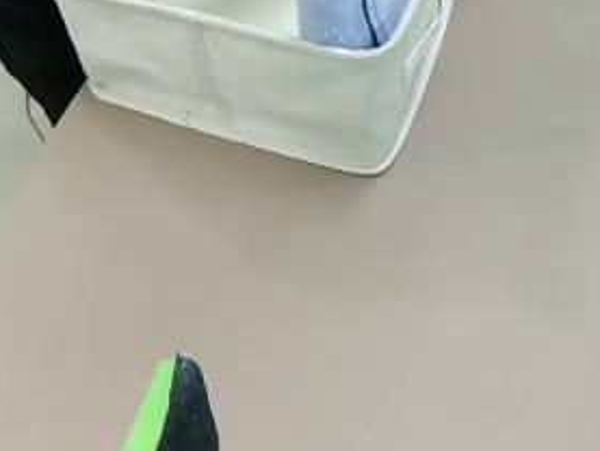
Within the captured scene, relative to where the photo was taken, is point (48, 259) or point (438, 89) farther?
point (438, 89)

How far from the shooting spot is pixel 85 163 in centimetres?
63.5

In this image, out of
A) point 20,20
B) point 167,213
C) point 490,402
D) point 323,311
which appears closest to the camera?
point 490,402

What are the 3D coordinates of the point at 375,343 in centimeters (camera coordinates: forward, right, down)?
(55.2, 5.3, 8.4)

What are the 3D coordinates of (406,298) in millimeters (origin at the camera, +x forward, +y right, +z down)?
(565, 76, 53)

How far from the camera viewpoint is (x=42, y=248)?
60.1cm

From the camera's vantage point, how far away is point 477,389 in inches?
20.87

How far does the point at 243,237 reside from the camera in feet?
1.96

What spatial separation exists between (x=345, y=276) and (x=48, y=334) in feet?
0.74

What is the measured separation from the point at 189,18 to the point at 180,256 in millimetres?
180

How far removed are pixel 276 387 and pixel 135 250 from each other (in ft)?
0.50

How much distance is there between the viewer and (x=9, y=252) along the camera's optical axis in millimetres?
600

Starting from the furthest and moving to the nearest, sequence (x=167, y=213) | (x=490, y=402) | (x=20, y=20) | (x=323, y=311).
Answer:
(x=20, y=20), (x=167, y=213), (x=323, y=311), (x=490, y=402)

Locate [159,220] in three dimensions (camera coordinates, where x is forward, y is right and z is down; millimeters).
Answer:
(608, -110, -3)

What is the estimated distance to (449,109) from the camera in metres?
0.64

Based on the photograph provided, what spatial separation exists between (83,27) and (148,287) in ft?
0.67

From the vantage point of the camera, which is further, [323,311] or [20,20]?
[20,20]

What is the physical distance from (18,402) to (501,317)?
14.02 inches

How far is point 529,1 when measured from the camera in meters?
0.69

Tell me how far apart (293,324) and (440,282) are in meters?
0.11

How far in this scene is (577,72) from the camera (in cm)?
64.9

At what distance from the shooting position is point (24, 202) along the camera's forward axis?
62.0cm

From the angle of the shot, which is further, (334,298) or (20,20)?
(20,20)
